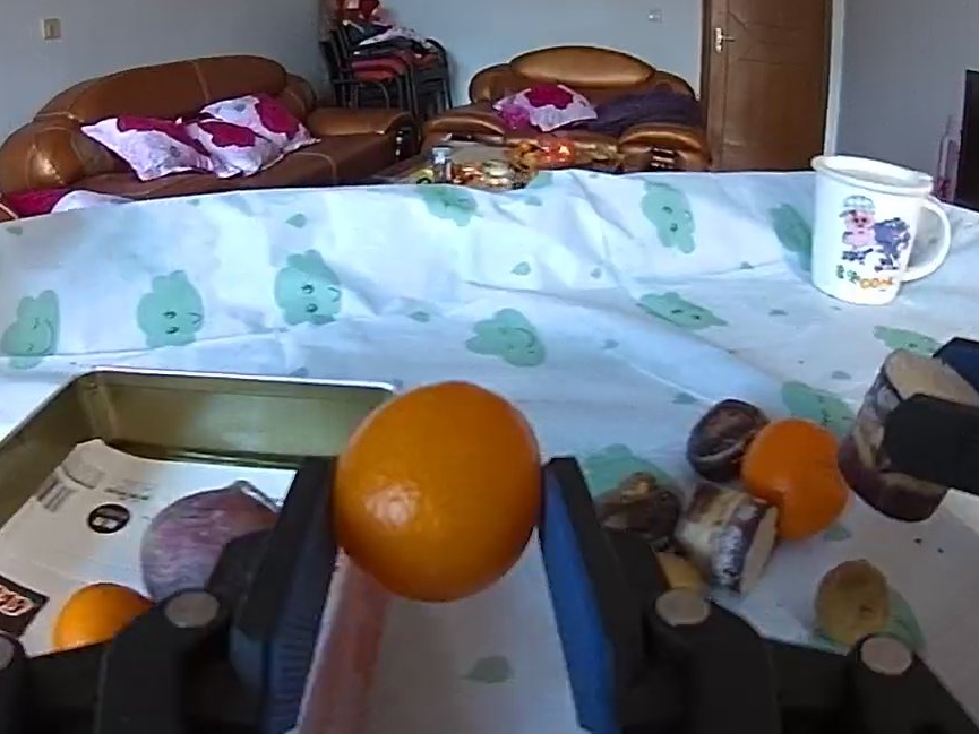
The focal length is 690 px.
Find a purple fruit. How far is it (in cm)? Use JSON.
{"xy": [183, 543], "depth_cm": 17.9}
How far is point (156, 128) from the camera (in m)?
2.444
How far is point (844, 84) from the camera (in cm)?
370.3
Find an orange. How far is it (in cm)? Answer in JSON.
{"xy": [435, 486], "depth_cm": 10.4}
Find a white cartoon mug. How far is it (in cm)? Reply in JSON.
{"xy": [868, 206], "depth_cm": 42.1}
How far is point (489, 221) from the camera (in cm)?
48.6
